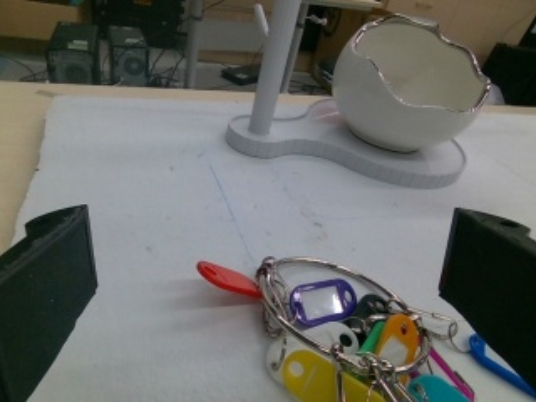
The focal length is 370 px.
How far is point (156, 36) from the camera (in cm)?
216.1
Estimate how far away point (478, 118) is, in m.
0.518
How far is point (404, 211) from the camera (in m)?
0.298
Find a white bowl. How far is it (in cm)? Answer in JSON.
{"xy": [409, 81], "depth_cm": 38.8}
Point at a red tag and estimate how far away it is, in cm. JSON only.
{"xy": [231, 280], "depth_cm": 18.7}
